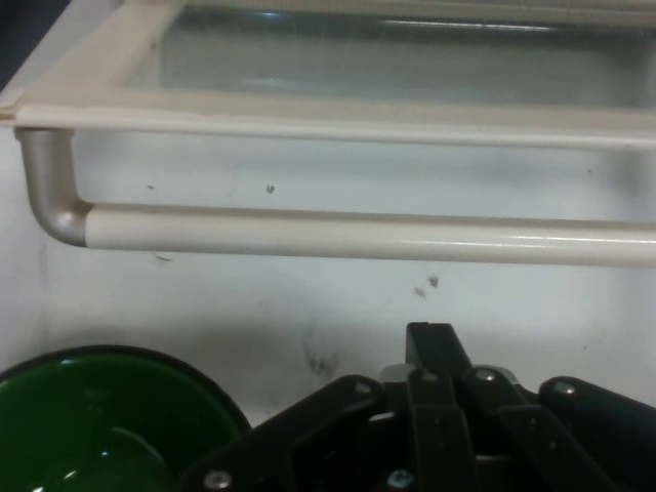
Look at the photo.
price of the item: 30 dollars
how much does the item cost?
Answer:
it costs 30 dollars.
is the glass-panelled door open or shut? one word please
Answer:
open
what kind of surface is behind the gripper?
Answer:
it's a white surface with a few dark scuffs and marks.
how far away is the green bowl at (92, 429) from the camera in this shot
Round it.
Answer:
0.30 metres
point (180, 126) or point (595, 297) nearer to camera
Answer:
point (180, 126)
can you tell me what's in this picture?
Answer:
a black robot gripper and a shiny green bowl are in front of a cream-coloured door with a glass panel and a long bar handle.
